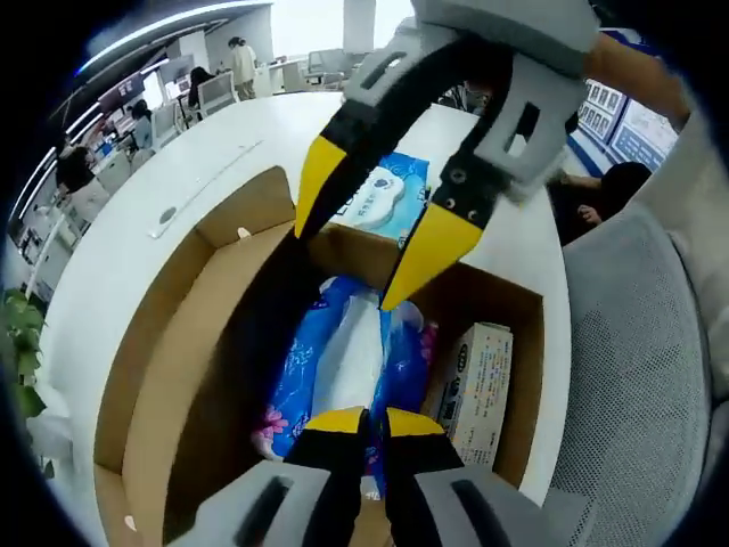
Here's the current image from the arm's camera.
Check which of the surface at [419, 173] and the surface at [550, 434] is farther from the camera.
the surface at [419, 173]
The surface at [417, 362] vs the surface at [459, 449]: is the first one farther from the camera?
yes
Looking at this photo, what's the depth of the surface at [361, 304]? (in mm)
149 millimeters
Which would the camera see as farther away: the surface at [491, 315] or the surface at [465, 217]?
the surface at [491, 315]
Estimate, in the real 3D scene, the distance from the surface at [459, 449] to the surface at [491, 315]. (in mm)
82 millimeters
